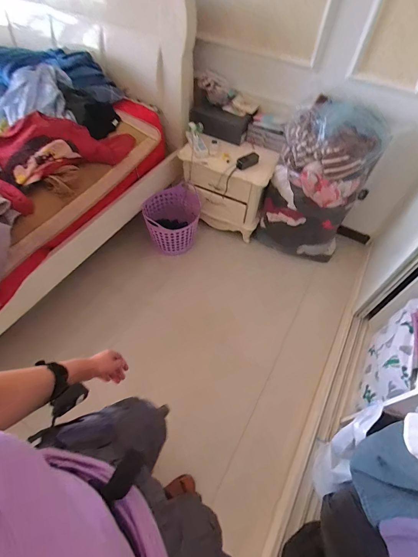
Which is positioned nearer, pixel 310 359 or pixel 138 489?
pixel 138 489

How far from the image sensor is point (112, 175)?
1.398m

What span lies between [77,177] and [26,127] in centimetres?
28.7

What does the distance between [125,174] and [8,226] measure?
58.1 centimetres

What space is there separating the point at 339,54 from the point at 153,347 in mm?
1994

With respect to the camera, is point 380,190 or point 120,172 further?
point 380,190

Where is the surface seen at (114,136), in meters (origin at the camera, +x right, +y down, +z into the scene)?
(-0.466, -0.702, 1.462)

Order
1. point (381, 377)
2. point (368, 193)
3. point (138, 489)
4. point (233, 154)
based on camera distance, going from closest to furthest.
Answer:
1. point (138, 489)
2. point (381, 377)
3. point (233, 154)
4. point (368, 193)

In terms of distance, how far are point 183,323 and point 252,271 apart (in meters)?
0.602

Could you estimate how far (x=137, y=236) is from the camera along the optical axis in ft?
6.036

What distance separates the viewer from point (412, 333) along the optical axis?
3.656 ft

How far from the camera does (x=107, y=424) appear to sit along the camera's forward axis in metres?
0.606

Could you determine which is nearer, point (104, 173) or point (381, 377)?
point (381, 377)

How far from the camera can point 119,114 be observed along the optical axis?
1623 mm

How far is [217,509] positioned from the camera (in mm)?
1580

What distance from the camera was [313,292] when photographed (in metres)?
1.893

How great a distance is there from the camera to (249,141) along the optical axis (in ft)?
6.000

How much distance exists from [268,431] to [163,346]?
2.935 ft

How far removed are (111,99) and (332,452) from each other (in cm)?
199.0

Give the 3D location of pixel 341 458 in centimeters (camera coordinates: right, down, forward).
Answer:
(45.0, 61.1, 100.0)

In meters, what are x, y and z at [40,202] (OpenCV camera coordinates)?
(-0.725, -0.327, 1.267)

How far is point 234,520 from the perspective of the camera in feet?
4.846

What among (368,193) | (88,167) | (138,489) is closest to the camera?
(138,489)
